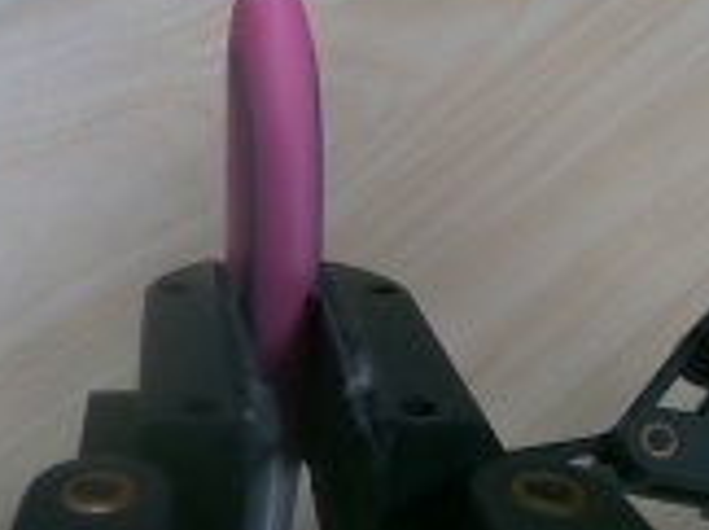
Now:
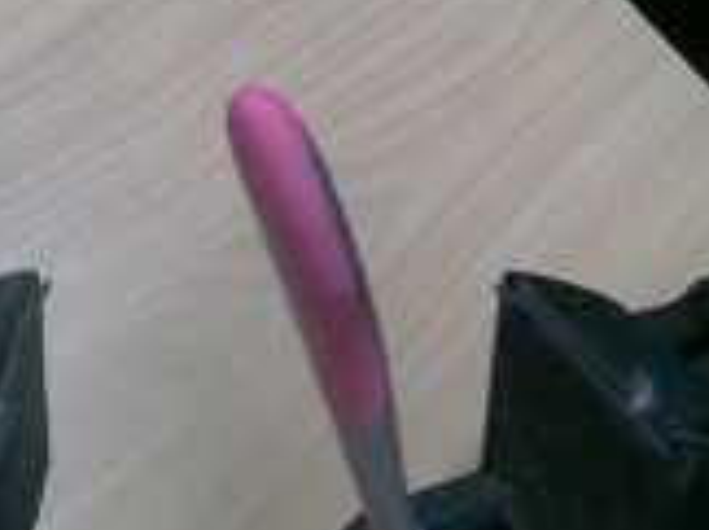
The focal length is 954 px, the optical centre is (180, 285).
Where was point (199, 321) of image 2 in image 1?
hidden
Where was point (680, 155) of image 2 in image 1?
out of view
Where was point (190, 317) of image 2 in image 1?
hidden
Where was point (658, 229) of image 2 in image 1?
out of view
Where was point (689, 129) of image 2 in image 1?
out of view
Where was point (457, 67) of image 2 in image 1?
out of view
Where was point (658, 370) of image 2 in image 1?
on the gripper
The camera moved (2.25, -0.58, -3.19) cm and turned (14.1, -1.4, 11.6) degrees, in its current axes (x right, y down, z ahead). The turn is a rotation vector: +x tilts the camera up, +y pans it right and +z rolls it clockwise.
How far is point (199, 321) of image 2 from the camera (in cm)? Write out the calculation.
In image 1: hidden, so can't triangulate
Estimated depth: about 27.4 cm
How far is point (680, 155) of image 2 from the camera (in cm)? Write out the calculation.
In image 1: out of view, so can't triangulate
Estimated depth: about 39.0 cm
